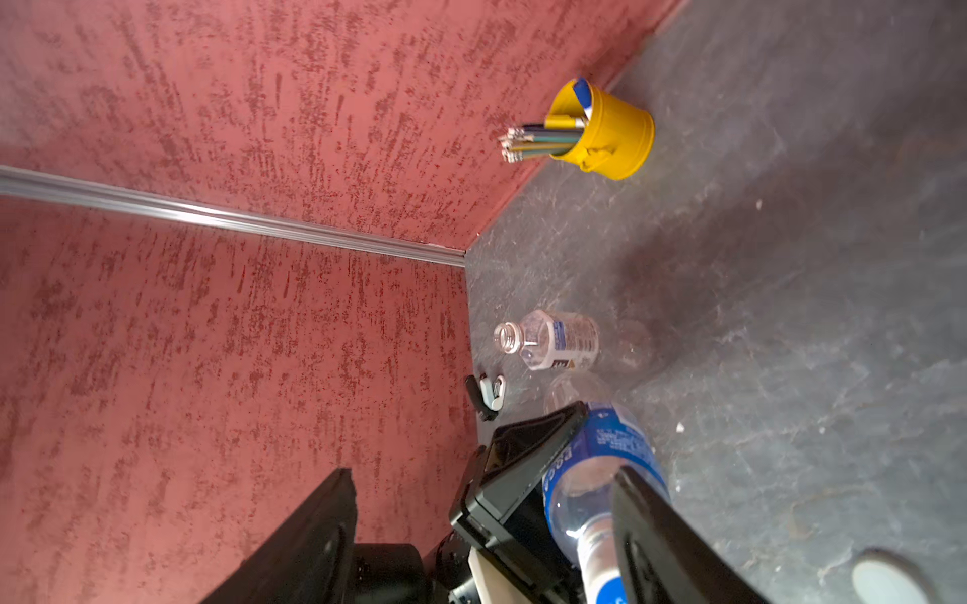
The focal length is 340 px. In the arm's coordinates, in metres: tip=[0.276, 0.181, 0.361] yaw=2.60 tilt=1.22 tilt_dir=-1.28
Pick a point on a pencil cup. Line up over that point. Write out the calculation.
Pencil cup: pixel (612, 149)
Going straight down, the gripper lands at: (915, 425)
Offset right in the image ≈ -0.180 m
Offset up in the image ≈ 0.300 m
Image right, in the arm's axes = (cos(yaw), sin(yaw)) = (cos(2.60), sin(2.60)) = (-0.857, 0.516)
Image up, in the arm's axes = (-sin(yaw), cos(yaw)) = (-0.516, -0.857)
Move = offset right * image right + offset up * image up = -0.180 * (-0.857, 0.516) + 0.300 * (-0.516, -0.857) = (-0.001, -0.350) m
Target = tip + move = (0.276, 0.181) + (-0.001, -0.350) = (0.275, -0.169) m
Length of the move = sqrt((-0.001)^2 + (-0.350)^2) = 0.350 m
Lined up already (within 0.02 m)? 0.350 >= 0.02, so no
